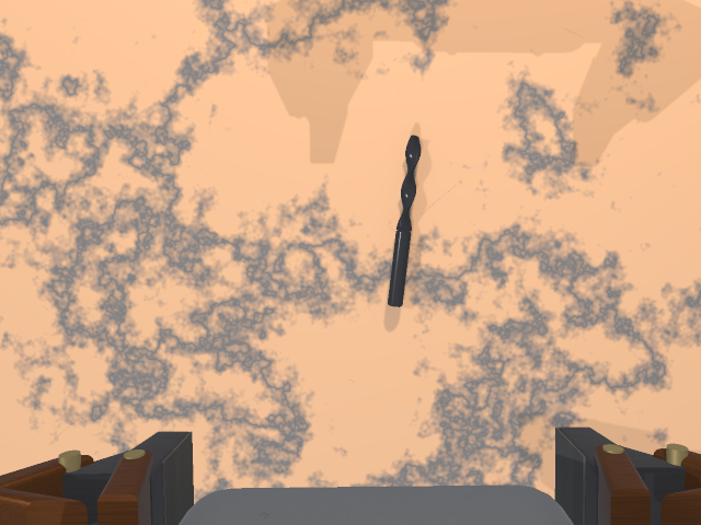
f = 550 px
what depth is the spot at pixel [111, 439] at
about 274 millimetres
quick q: the spot at pixel [446, 131] under 100 millimetres from the cam? Write 1 for yes and 0 for no.
0
Distance from camera to the spot at pixel [651, 216]: does it exceed 590 millimetres? Write 1 for yes and 0 for no.
0
Say the depth of the spot at pixel [184, 140].
about 263 millimetres
Roughly how far is the spot at pixel [446, 131] from the spot at pixel [360, 412] in the actual scene?
about 139 millimetres
How far away does the spot at pixel [693, 102] sit from the point where this was shot?
about 247 millimetres
